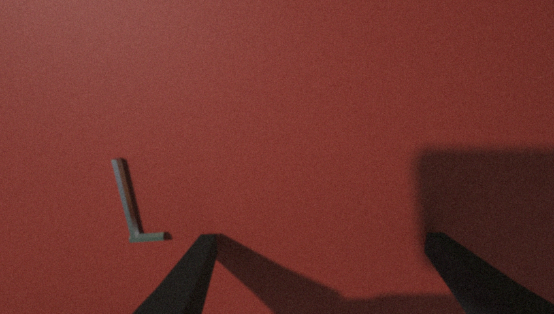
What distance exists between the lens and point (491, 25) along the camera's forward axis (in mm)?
94

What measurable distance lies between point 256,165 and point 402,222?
61 mm

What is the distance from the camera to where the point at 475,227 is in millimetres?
117

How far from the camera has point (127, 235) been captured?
11.6 centimetres

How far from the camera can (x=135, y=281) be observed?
0.405 feet

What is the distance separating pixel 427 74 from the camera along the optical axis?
0.10m

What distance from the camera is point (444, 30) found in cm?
9.5

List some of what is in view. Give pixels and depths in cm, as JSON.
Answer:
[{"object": "hex key", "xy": [129, 208], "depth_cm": 11.0}]

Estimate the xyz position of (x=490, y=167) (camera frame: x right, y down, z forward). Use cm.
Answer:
(7.8, 0.4, 10.9)

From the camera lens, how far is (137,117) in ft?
0.34

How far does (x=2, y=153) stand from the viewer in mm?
105

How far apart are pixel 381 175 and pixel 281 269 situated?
55mm

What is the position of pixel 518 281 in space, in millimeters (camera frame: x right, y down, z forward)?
(102, 52, 126)
